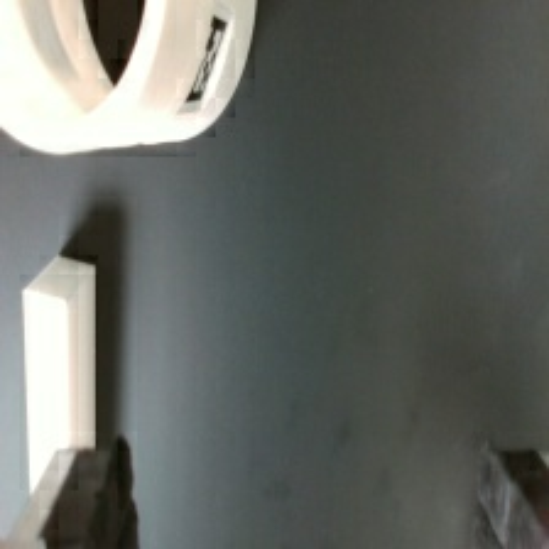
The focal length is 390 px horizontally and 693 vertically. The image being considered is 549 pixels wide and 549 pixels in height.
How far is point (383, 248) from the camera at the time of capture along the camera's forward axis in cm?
21.2

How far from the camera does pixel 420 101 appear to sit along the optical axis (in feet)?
0.645

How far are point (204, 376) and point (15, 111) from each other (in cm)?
14.2

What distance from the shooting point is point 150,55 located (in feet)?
0.304

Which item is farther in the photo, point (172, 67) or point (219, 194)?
point (219, 194)

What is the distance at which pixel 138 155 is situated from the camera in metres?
0.206

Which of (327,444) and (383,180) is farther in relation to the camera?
(327,444)

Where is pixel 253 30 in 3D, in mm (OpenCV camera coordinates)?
(-12, -67, 193)

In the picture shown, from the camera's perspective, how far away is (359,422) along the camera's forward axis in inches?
9.17

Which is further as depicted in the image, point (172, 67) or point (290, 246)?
point (290, 246)

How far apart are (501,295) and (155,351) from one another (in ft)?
0.647

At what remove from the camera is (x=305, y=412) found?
0.232 metres

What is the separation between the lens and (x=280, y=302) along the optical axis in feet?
0.720

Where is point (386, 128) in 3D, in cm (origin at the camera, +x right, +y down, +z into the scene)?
(5.5, -4.1, 20.0)

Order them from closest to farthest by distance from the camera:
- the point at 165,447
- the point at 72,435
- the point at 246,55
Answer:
1. the point at 246,55
2. the point at 72,435
3. the point at 165,447

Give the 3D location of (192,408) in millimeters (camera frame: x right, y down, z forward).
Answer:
(-52, 47, 233)

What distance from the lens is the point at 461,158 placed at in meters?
0.203

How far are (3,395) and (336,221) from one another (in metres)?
0.209

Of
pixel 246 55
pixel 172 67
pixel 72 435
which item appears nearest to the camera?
pixel 172 67

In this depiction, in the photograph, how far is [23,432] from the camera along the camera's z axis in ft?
0.788

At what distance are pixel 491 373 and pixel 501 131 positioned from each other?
0.258 feet

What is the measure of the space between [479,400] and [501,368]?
1.6 cm

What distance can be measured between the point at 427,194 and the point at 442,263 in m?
0.024
